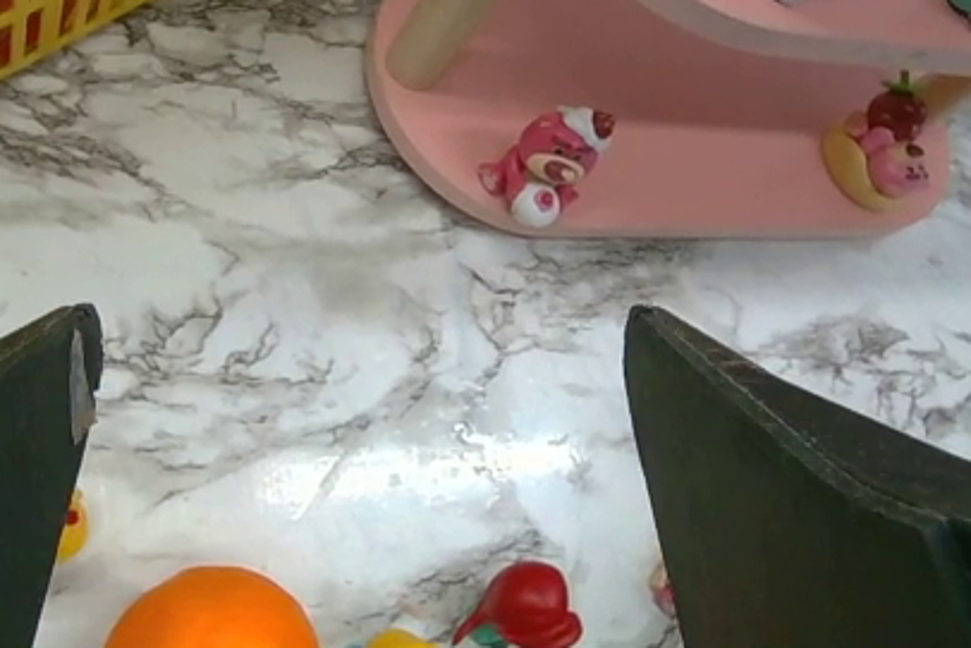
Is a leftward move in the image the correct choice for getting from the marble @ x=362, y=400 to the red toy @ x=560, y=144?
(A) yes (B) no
(B)
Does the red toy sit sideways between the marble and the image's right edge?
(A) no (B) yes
(B)
